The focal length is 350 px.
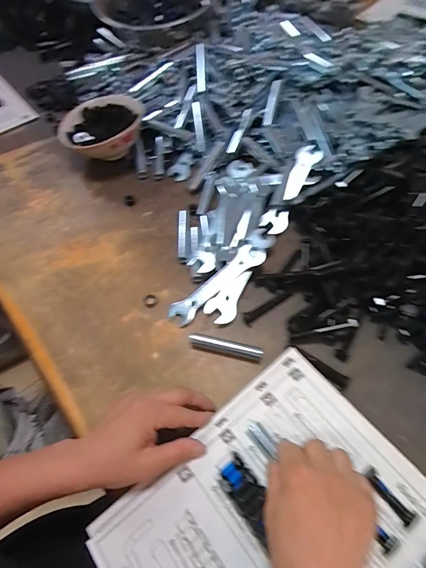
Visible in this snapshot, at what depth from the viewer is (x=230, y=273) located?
1.550 ft

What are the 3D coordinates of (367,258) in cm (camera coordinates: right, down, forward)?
(19.8, -3.2, 45.0)

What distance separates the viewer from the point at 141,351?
437 mm

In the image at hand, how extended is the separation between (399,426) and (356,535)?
0.555ft

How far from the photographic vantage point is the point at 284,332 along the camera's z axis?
447mm

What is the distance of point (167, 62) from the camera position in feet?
2.19

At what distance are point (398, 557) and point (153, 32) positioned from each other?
34.48 inches

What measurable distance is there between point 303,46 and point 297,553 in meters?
0.79

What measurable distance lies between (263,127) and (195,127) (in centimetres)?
12.1

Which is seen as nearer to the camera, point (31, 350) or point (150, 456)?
point (150, 456)

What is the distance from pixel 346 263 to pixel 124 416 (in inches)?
12.82

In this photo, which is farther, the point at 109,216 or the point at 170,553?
the point at 109,216

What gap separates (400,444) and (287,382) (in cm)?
13.3

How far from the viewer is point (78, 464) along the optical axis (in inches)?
12.67

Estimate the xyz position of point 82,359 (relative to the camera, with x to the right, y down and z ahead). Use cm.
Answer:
(-16.0, 9.4, 43.3)

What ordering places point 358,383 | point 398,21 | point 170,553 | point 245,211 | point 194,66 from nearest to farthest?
1. point 170,553
2. point 358,383
3. point 245,211
4. point 194,66
5. point 398,21

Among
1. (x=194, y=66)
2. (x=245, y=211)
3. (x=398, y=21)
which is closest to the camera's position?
(x=245, y=211)

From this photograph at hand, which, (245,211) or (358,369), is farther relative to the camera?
(245,211)

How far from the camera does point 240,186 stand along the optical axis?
54.1cm

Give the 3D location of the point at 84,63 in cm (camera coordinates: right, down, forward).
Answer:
(-28.3, -48.5, 77.3)

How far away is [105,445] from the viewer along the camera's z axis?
0.33 meters

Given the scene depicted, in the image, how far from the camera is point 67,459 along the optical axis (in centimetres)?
32.6

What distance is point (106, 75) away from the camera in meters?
0.72
